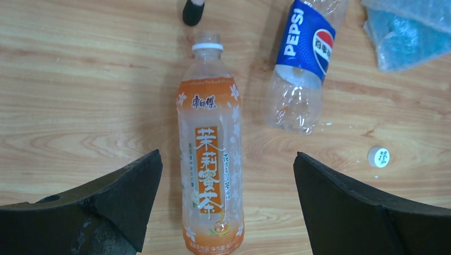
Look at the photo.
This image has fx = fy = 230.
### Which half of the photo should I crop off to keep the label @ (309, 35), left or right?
left

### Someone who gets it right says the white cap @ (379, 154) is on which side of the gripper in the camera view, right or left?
right

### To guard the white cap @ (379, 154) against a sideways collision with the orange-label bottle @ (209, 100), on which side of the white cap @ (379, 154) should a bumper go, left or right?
left

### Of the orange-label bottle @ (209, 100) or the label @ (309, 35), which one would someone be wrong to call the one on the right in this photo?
the orange-label bottle

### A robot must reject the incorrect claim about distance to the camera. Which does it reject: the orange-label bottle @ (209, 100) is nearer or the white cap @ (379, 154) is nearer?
the white cap is nearer

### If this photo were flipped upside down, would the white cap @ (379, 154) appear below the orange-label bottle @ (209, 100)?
no

